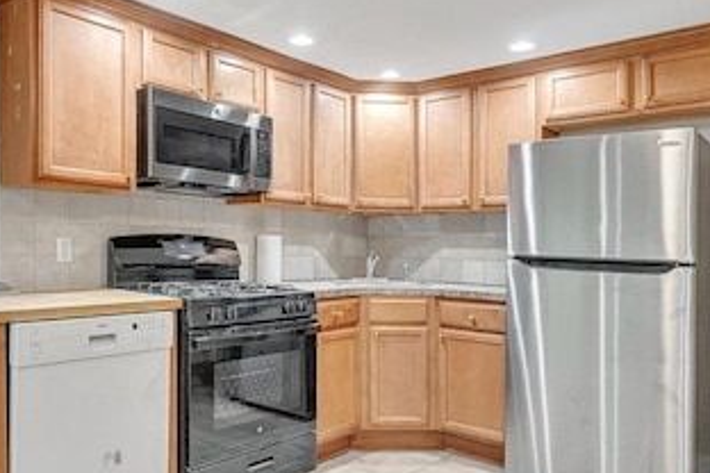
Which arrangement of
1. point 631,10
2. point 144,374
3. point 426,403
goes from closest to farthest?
point 144,374 → point 631,10 → point 426,403

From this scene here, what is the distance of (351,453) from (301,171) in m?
1.67

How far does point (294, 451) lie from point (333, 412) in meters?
0.45

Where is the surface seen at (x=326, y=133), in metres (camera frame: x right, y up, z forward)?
(-0.21, 0.65, 3.83)

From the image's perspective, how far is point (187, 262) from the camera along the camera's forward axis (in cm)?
316

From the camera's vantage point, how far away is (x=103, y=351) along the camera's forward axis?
217 cm

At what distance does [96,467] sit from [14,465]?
1.00 feet

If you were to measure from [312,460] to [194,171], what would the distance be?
1554 mm

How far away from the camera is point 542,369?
295 centimetres

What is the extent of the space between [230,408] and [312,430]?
0.56 meters

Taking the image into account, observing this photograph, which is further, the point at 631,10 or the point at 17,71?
the point at 631,10

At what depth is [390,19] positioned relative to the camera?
2948 mm

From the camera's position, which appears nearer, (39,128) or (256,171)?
(39,128)

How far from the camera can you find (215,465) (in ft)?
8.30

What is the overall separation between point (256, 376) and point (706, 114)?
2.60 meters

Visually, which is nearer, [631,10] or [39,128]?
[39,128]

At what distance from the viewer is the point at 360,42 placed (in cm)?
326

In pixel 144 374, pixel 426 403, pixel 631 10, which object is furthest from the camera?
pixel 426 403

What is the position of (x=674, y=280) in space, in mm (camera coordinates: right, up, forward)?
(1295, -189, 2641)

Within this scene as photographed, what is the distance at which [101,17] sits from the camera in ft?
8.40

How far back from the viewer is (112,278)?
9.41 feet

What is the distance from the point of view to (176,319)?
2.45m

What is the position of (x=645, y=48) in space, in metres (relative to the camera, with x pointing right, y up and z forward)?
(1.45, 0.95, 3.28)
